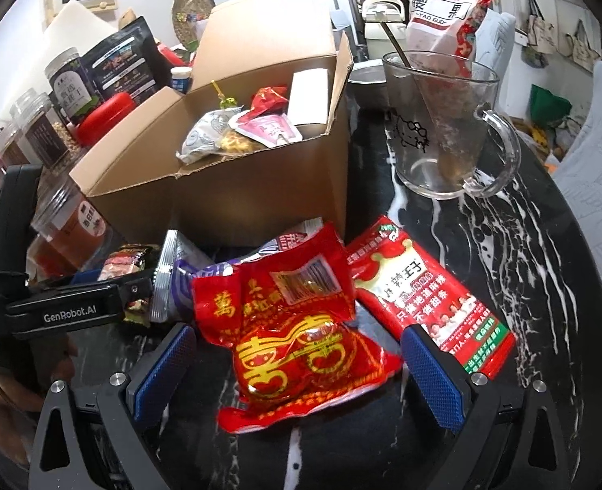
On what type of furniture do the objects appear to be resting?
Table
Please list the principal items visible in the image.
Cardboard box, glass mug, snack packets, jars, gripper
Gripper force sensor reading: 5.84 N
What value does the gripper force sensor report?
The gripper force sensor reports 5.84 N.
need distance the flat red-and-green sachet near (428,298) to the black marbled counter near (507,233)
100 mm.
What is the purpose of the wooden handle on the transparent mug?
The mug's handle is clear, not wooden.
